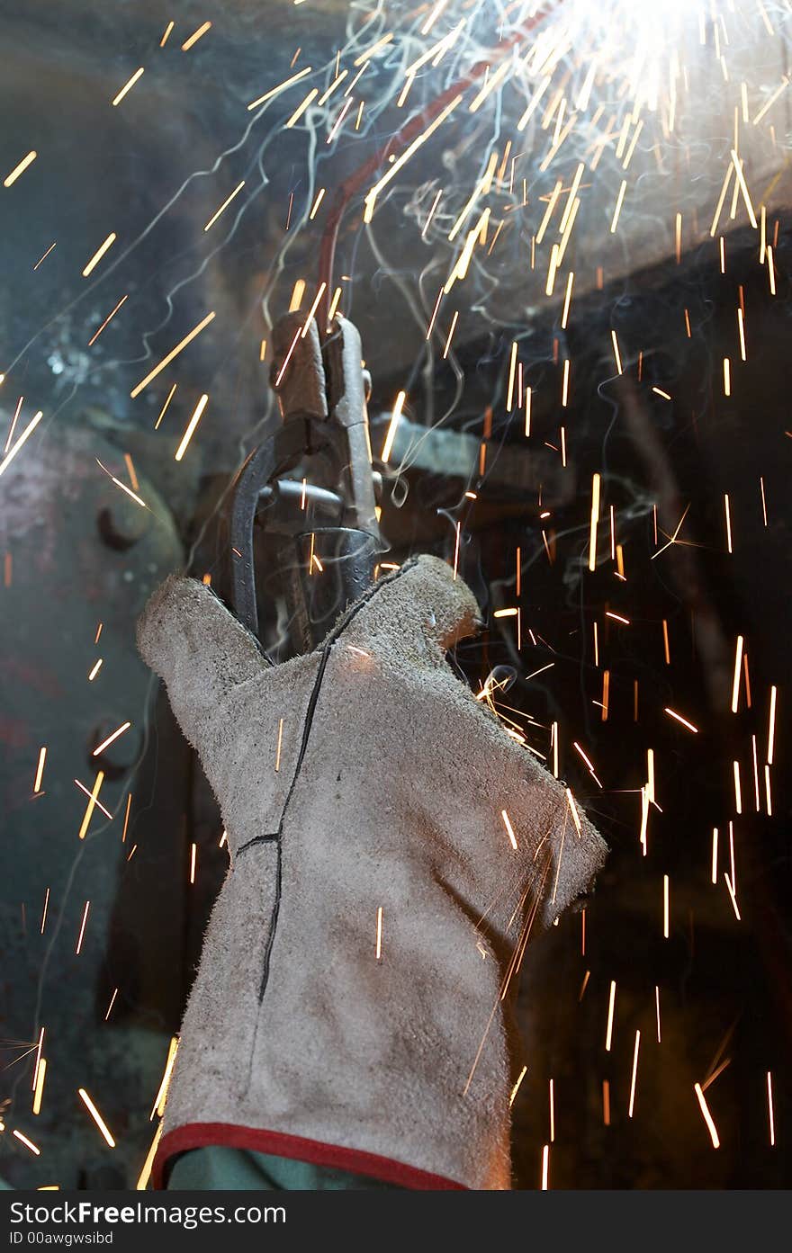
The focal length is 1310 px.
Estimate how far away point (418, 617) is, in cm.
63.2
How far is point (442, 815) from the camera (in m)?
0.578
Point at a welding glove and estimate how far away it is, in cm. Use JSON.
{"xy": [358, 887], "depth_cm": 56.1}
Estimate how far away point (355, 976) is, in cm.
54.6
